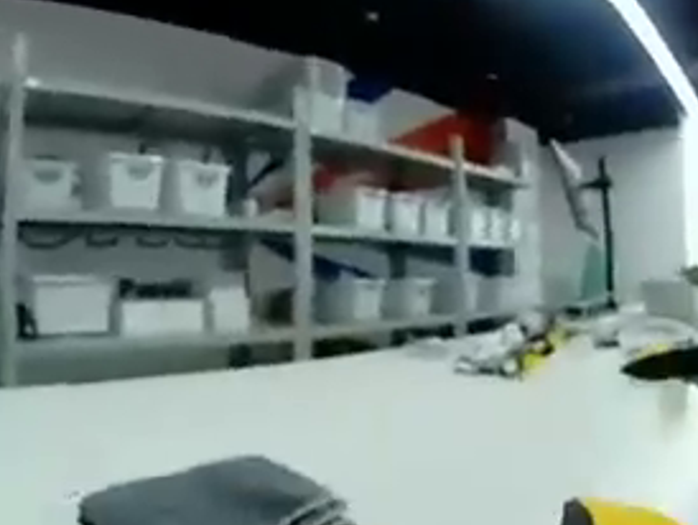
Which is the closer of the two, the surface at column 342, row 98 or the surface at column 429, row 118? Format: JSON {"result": "surface at column 342, row 98"}
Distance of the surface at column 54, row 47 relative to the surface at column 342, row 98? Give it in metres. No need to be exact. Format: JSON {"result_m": 1.7}
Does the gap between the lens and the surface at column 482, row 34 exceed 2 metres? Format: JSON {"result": true}
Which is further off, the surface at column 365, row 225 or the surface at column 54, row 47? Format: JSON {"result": "surface at column 365, row 225"}
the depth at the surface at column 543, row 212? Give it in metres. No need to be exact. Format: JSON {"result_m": 6.1}
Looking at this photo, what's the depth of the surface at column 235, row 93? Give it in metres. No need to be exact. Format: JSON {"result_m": 3.4}
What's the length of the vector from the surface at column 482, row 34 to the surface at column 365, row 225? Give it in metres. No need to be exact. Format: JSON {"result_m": 1.8}
